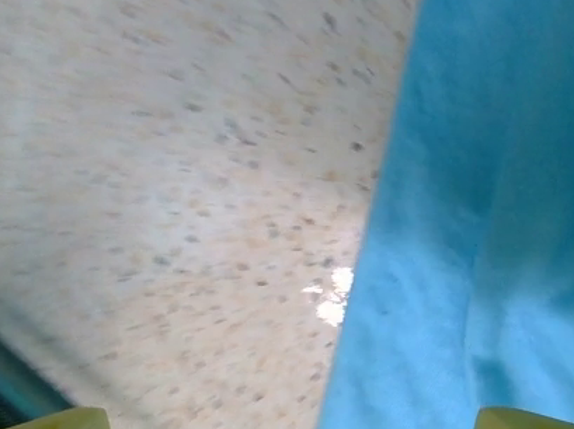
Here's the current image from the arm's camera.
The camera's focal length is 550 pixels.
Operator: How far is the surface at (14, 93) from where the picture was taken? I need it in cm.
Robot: 23.4 cm
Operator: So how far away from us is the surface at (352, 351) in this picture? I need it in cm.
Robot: 16.2 cm
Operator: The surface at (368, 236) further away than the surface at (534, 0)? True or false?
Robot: true
